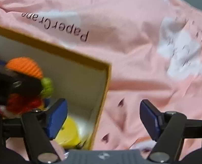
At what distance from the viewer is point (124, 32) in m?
0.392

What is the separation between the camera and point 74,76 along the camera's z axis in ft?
0.853

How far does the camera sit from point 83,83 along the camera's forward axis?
0.267 metres

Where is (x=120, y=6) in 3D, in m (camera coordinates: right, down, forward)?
(0.044, -0.173, 0.416)

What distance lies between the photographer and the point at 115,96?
1.084 ft

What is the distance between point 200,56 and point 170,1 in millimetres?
362

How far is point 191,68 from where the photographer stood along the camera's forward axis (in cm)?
46.3

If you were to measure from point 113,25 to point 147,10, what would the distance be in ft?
0.355

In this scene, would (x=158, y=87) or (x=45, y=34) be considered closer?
(x=158, y=87)

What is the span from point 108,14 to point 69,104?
0.217 m

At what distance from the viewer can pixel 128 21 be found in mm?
396

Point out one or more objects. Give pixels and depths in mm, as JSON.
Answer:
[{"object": "yellow toy", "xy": [70, 132], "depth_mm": 260}, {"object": "doll", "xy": [26, 67], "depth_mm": 164}]

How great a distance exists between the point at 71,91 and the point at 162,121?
20.1cm

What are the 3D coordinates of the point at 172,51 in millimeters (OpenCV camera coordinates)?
(186, -76, 466)

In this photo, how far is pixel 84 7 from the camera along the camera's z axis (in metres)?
0.412

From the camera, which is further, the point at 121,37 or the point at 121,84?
the point at 121,37

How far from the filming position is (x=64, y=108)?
0.410ft

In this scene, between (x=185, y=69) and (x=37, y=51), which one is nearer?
(x=37, y=51)
